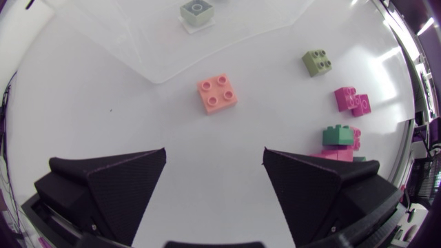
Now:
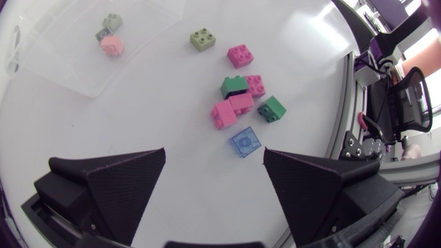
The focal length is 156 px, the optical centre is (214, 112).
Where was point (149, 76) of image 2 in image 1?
[248, 85]
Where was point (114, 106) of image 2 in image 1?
[185, 110]
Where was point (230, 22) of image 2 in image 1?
[337, 50]
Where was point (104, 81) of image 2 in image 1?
[177, 68]
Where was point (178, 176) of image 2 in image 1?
[246, 222]
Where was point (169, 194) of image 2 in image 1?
[226, 238]
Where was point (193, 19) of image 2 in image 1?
[303, 31]
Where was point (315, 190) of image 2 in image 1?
on the gripper
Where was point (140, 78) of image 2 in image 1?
[235, 84]
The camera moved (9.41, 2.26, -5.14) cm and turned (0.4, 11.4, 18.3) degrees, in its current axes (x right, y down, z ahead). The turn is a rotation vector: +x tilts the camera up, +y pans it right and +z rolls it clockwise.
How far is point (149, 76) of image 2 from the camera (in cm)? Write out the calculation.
Match in image 1: (248, 85)
Lens distortion: too large to triangulate
Depth ≈ 22.6 cm
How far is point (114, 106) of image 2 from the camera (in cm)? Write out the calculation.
Match in image 1: (185, 110)
Lens distortion: too large to triangulate
Depth ≈ 20.6 cm
